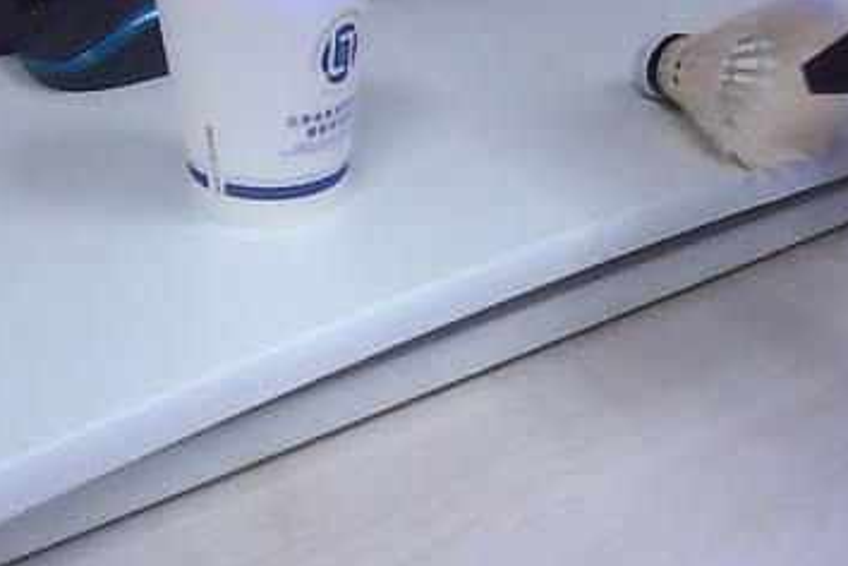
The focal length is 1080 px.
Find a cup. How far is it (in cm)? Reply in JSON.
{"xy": [267, 56], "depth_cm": 31.6}
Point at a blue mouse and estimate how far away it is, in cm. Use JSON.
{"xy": [99, 37], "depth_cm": 43.7}
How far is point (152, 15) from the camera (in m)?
0.444
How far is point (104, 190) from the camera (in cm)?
36.8
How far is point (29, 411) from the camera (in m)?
0.272
